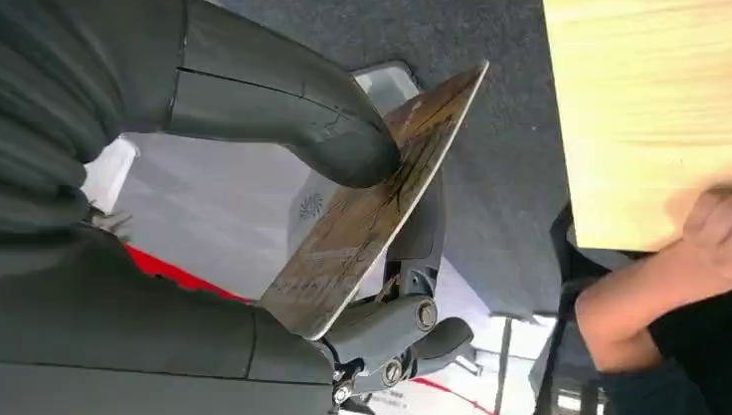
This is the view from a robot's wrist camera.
Between the point at (326, 47) and the point at (600, 46), which is at greater depth?
=> The point at (326, 47).
How much farther from the viewer is the point at (650, 229) than the point at (722, 45)?
=> ~19.8 cm.
Along the viewing direction, how far away is the point at (330, 31)?
=> ~142.0 cm.
Ranking the point at (473, 0) and the point at (498, 108) by distance from the camera, which comes out farther?
=> The point at (498, 108).
